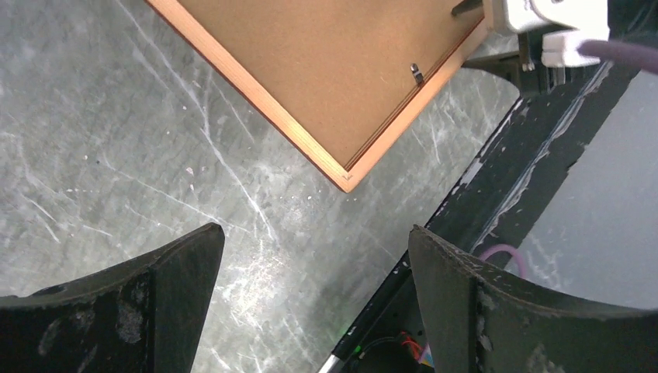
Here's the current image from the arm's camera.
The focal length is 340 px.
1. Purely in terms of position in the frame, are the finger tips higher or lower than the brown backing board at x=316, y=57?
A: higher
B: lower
B
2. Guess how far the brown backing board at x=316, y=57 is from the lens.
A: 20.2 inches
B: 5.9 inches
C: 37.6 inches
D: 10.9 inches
D
